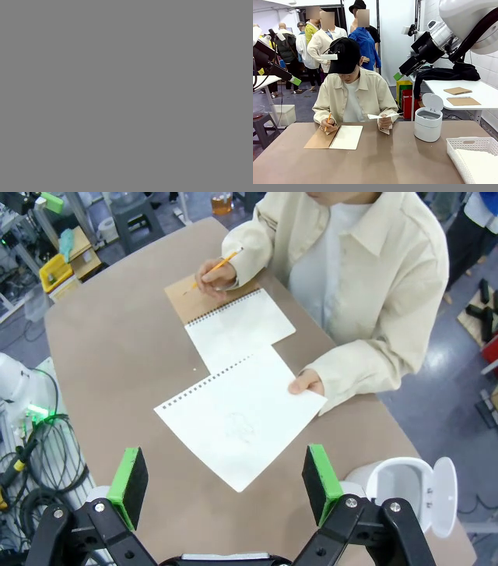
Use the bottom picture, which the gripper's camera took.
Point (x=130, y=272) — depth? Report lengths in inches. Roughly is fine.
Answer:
27 in
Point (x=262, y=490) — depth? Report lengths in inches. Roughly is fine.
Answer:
20 in
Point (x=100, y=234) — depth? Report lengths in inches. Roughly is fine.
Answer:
75 in
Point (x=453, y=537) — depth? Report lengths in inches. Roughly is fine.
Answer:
17 in
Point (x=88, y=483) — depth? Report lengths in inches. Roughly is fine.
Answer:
25 in
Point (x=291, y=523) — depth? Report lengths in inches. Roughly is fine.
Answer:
19 in
